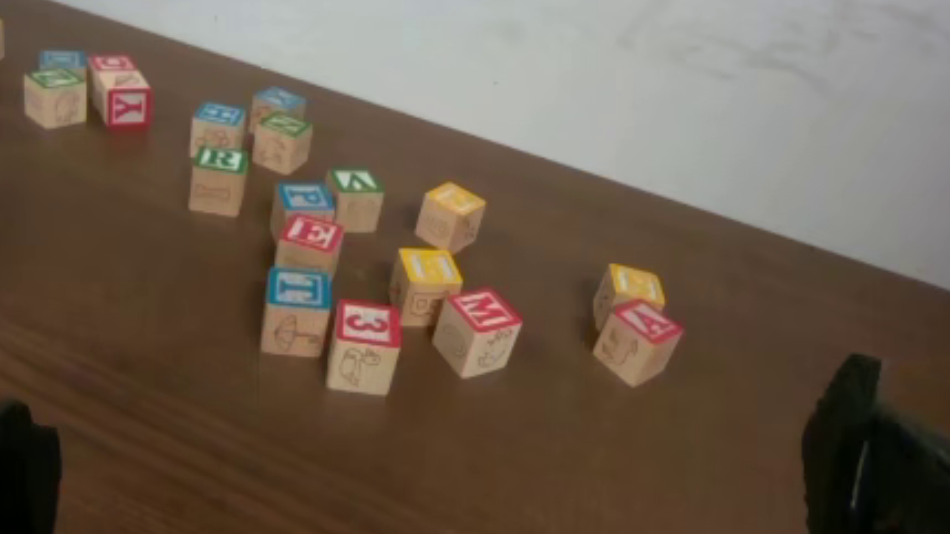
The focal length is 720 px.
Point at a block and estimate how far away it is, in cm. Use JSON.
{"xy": [366, 337], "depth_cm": 33.0}
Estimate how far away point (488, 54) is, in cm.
60.5
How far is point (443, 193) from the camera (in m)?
0.464
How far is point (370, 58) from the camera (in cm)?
63.7
